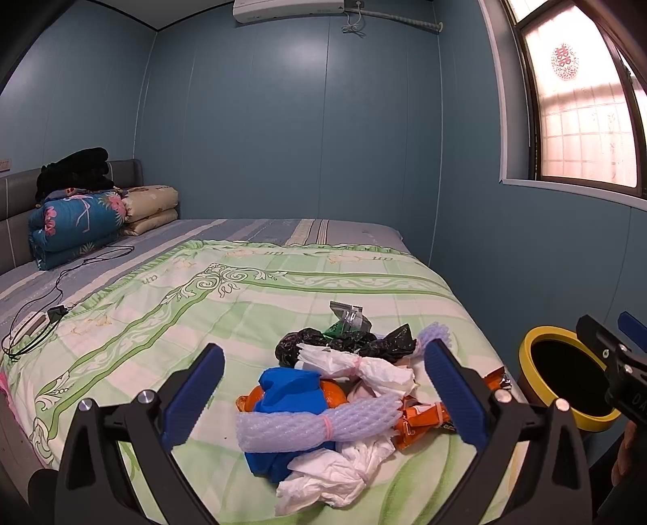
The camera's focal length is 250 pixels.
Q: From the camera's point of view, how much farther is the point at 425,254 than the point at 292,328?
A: 1.33 metres
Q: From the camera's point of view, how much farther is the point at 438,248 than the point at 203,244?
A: 0.68 metres
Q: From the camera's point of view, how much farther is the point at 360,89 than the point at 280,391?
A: 1.18 metres
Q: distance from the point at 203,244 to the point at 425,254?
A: 1.52 metres
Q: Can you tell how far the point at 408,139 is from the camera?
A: 1.49 metres
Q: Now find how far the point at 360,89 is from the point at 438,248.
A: 1.27 metres
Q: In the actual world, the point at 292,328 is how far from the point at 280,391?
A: 0.22 metres
